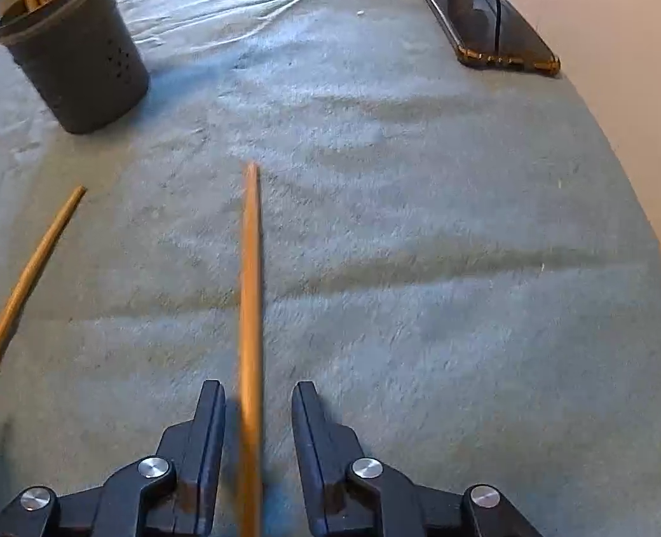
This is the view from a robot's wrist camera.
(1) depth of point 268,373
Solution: 0.13 metres.
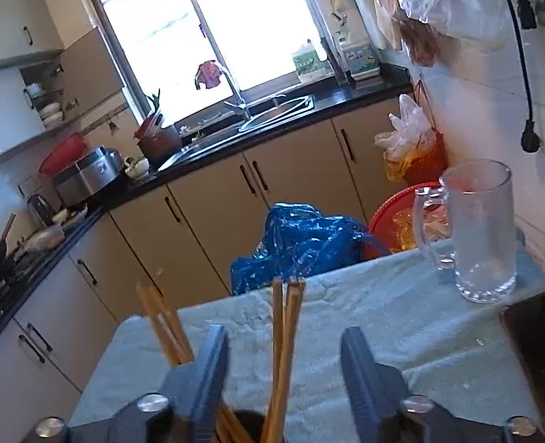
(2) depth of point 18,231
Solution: 1.48 metres.
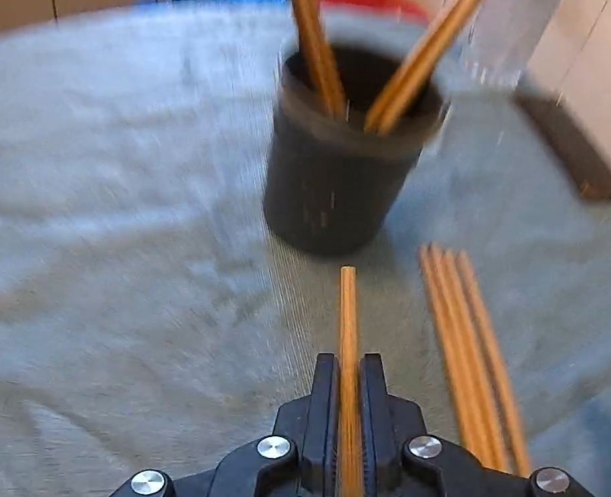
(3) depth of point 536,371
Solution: 0.21 metres.
